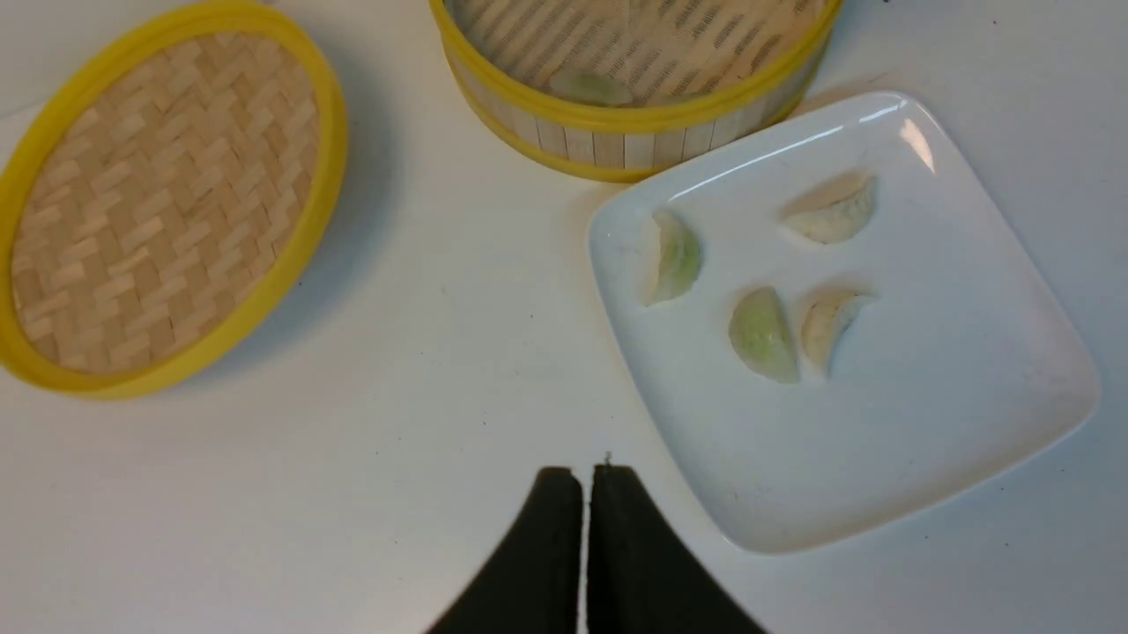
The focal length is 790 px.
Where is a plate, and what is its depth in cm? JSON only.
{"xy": [812, 459], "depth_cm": 44.3}
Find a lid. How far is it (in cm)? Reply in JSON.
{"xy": [170, 181], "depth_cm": 51.0}
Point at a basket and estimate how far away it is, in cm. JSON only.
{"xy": [604, 143], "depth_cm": 47.0}
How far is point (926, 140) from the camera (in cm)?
48.5
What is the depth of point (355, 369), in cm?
48.2
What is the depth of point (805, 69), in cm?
47.6
